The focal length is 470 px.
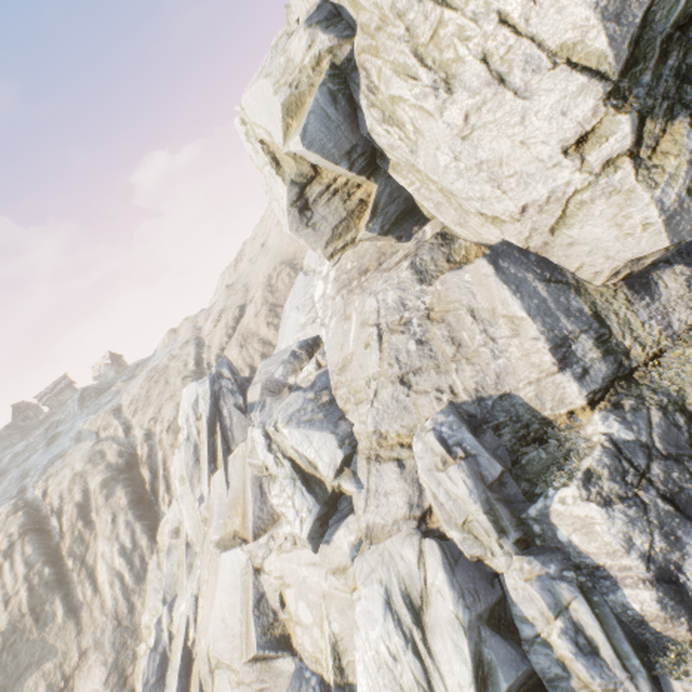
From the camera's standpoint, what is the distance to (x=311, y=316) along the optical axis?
27326 mm

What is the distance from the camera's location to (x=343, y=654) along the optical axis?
16.8m

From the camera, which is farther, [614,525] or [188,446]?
[188,446]

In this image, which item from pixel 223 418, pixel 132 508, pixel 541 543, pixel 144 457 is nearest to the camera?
pixel 541 543

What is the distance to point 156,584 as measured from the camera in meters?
27.1

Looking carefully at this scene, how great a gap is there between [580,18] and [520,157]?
3.34 metres

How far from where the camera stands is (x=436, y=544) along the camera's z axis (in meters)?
14.7

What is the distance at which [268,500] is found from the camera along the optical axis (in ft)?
68.6

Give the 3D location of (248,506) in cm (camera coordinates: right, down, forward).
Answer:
(-441, 702, 2147)

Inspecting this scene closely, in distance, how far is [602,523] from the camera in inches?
484

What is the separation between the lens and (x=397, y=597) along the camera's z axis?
48.8 ft

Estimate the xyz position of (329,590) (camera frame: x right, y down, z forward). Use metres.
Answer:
(-0.65, 8.62, 17.64)

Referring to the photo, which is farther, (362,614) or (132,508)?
(132,508)

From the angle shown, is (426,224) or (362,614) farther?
(426,224)

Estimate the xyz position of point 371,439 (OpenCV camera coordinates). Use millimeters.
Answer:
(842, 3279, 17407)

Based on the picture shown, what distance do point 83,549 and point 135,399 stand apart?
17.7m

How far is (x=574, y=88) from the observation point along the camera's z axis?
10823 mm

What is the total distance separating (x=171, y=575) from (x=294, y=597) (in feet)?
35.2

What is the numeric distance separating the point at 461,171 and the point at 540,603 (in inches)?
460

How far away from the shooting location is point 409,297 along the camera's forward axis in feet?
57.0

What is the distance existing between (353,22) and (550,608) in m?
18.1

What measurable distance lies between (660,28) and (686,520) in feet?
36.1

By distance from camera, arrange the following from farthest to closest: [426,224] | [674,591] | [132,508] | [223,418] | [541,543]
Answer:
[132,508] → [223,418] → [426,224] → [541,543] → [674,591]
